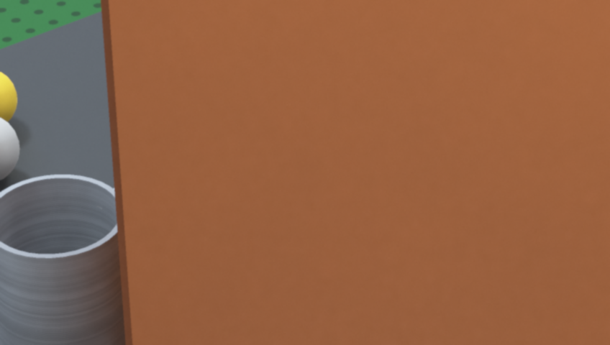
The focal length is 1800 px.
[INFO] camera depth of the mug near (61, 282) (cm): 89.1
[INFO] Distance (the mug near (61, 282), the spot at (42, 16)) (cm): 217.6
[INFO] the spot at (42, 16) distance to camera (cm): 302.0
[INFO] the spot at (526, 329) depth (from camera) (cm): 66.4
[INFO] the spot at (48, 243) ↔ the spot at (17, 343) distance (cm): 6.5
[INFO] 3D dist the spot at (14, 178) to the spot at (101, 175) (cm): 5.3
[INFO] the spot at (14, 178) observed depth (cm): 110.3
